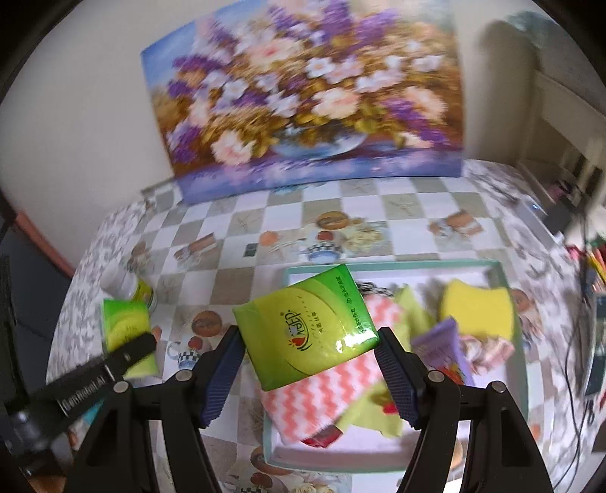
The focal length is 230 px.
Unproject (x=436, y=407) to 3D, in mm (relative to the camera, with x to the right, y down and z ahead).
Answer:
(42, 45, 57)

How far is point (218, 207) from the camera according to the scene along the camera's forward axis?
1.432 feet

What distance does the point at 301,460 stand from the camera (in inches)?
7.30

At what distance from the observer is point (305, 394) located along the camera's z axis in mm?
177

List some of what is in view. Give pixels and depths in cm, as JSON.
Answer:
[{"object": "purple tube", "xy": [443, 349], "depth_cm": 18.5}, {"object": "yellow-green cloth", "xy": [379, 413], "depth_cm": 20.0}, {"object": "flower painting", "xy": [303, 99], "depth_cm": 31.4}, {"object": "yellow sponge", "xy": [477, 307], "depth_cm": 21.0}, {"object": "pink-and-white zigzag cloth", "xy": [322, 394], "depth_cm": 17.4}]

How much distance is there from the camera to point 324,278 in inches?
4.48

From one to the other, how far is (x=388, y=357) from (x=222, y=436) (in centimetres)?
24.4

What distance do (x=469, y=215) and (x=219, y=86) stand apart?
48.6cm

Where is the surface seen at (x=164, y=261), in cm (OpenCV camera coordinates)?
(-27.5, -1.0, 38.7)

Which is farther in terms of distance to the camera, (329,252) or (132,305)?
(329,252)

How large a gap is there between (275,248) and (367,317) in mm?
258

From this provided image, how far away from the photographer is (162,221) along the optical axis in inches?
18.31

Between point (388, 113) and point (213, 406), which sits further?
point (388, 113)

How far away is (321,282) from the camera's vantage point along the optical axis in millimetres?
113

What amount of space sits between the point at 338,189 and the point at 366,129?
0.397 ft

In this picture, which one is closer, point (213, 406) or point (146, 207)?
point (213, 406)

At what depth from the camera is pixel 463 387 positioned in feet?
0.22

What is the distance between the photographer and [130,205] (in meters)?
0.57
